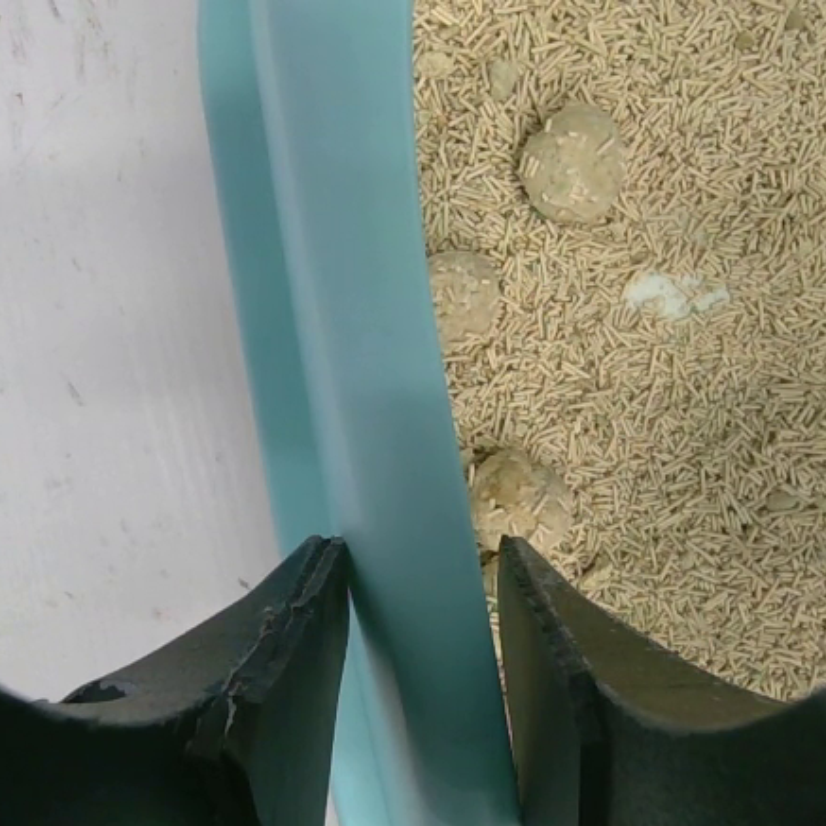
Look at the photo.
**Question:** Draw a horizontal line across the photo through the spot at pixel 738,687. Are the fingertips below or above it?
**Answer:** Above.

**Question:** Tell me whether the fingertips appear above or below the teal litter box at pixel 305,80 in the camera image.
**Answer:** Below.

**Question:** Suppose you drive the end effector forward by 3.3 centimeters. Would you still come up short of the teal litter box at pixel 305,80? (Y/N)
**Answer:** N.

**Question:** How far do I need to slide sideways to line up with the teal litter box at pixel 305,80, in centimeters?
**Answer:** Left: 1.6 centimeters.

